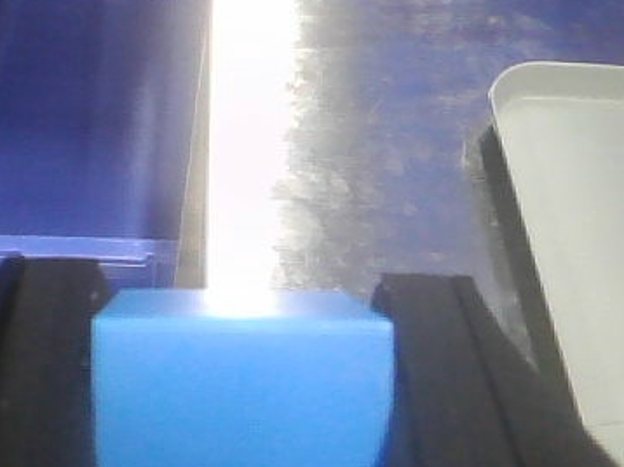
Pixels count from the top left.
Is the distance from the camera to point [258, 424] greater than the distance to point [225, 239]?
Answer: No
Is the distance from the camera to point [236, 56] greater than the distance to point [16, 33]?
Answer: No
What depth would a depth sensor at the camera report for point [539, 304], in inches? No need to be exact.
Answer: 15 inches
